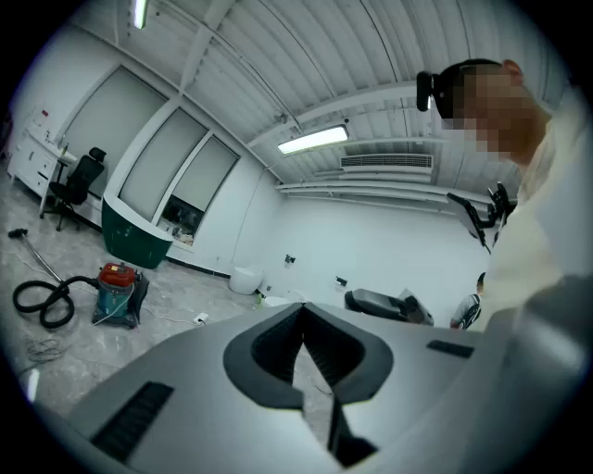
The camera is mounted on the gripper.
(1) Could you work out the distance between the spot at 266,283 and the spot at 175,216? Report lengths in feet. Return JSON.
Solution: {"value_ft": 7.4}
(2) Find the depth of the spot at 248,205. Report lengths in feet. Return JSON.
Solution: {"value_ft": 9.9}
(3) If I drew a straight line from the spot at 353,196 to the spot at 320,152, how long would it be? Report lengths in feet. Return JSON.
Solution: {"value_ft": 3.3}
(4) How far into the scene is the spot at 175,216, counting from the camera? Report lengths in feet. Return JSON.
Solution: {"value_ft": 7.1}
(5) How far is the spot at 371,271 away from the spot at 372,307? Report lengths in feet. Return JSON.
Solution: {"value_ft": 6.5}
